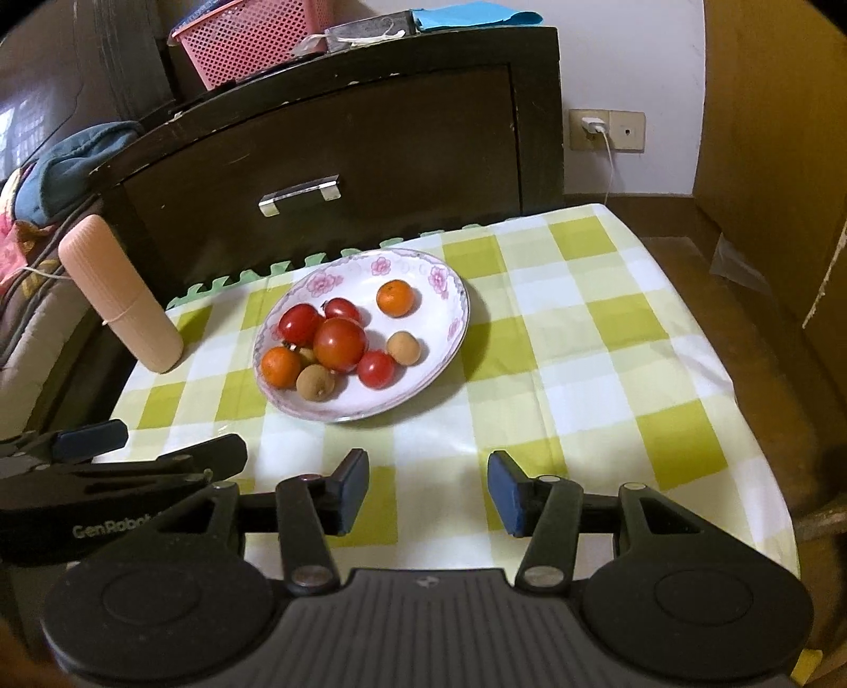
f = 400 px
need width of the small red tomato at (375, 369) Approximately 0.03 m.
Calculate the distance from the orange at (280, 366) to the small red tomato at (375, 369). Looks like 0.07 m.
